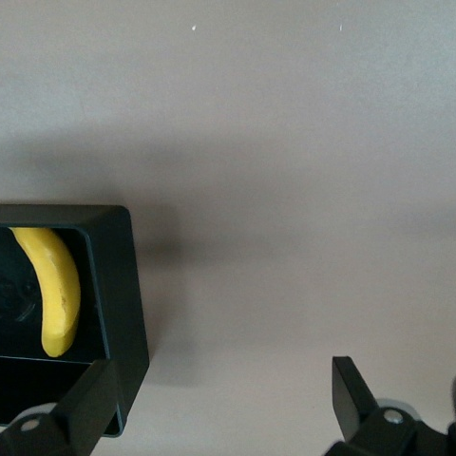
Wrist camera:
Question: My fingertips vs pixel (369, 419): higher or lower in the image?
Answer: higher

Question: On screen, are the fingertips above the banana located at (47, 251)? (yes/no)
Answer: no

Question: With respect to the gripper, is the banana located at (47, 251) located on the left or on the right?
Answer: left

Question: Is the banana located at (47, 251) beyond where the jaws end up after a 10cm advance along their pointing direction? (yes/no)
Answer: yes

